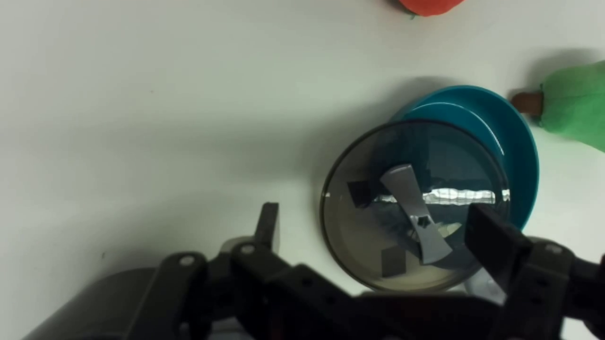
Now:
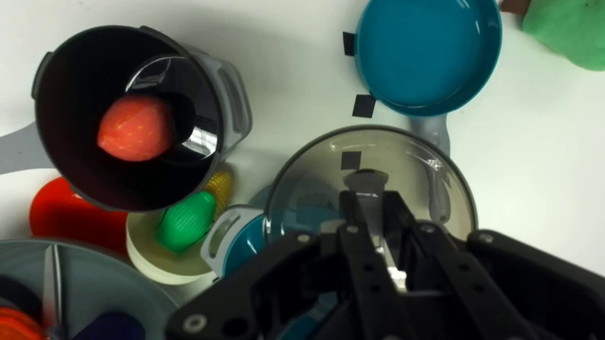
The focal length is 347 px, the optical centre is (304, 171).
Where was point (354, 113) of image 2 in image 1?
[385, 274]
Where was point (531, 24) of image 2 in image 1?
[554, 123]
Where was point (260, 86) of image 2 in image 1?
hidden
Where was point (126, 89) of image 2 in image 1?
out of view
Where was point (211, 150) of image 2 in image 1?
out of view
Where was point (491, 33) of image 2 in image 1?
[516, 144]
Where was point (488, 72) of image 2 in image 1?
[530, 189]
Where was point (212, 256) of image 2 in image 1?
out of view
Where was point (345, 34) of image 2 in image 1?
[350, 185]
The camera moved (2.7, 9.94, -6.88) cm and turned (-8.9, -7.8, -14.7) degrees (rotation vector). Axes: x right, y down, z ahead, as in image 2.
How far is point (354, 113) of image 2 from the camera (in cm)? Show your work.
Same point in image 1: (385, 274)
Lens distortion: small
Corrected for the turn = (385, 274) rotated by (8.9, 7.8, 14.7) degrees = (410, 244)
Shift in y = 244 - 113 = 131 px
Pixels from centre = 244 - 171 = 73 px
Depth = (focal length * move down - pixels from centre * move ahead) / shift = (347 * 9.94 - 73 * (-6.88)) / 131 = (3449.18 - (-502.24)) / 131 = 3951.42 / 131 = 30.2 cm
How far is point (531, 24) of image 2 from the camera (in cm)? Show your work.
Same point in image 1: (554, 123)
Lens distortion: small
Corrected for the turn = (554, 123) rotated by (8.9, 7.8, 14.7) degrees = (653, 140)
Shift in x = 653 - 531 = 122 px
Pixels from centre = 653 - 304 = 349 px
Depth = (focal length * move right - pixels from centre * move ahead) / shift = (347 * 2.7 - 349 * (-6.88)) / 122 = (936.9 - (-2401.12)) / 122 = 3338.02 / 122 = 27.4 cm
